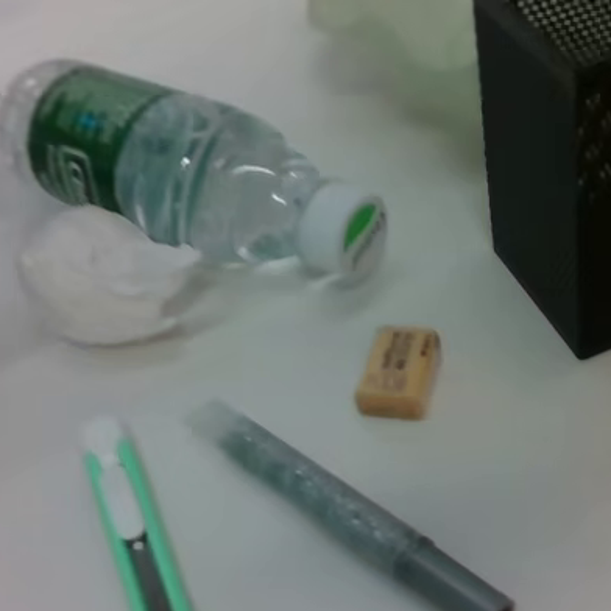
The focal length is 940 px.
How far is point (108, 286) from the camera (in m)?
0.343
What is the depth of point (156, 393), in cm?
34.1
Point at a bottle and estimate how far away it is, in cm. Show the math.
Position in the image: (190, 167)
Opposite edges: (167, 242), (219, 103)
Size in pixels = sqrt((219 - 167)^2 + (242 - 103)^2) = 148 px
True size: about 5.5 cm
Depth = focal length * true size / size in pixels = 940 * 5.5 / 148 = 34.9 cm
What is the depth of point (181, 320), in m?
0.367
